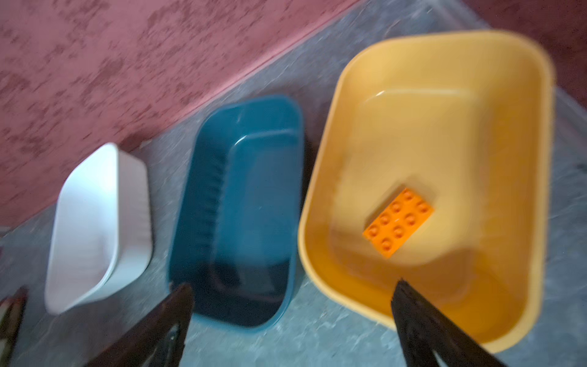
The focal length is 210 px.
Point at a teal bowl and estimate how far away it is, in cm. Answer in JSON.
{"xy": [253, 190], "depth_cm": 30.2}
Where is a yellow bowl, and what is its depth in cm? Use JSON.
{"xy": [428, 111], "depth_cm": 23.9}
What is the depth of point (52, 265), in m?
0.34
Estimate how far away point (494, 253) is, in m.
0.17
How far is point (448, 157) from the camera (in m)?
0.22
